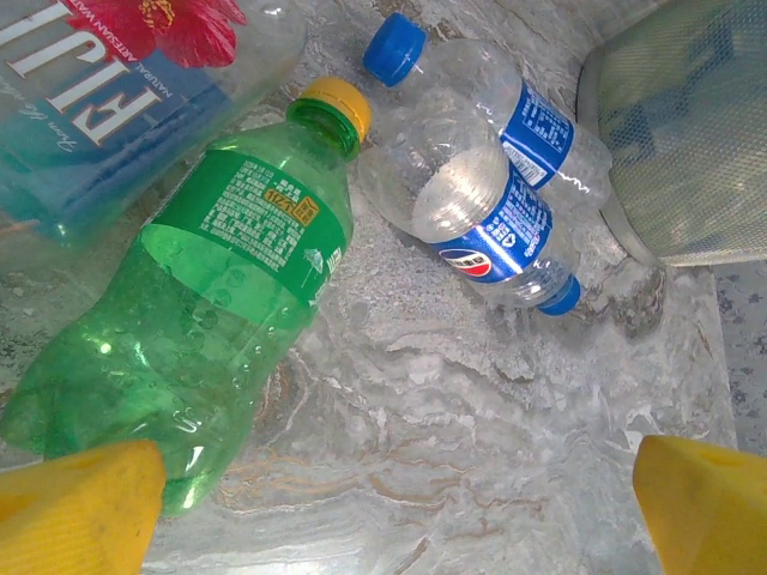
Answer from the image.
Operator: Measured from the gripper fingertips, where does the green bottle sit? Use millimeters and the camera axes x right, y up, z backward, and give x, y, z.
Robot: -49, 34, -35
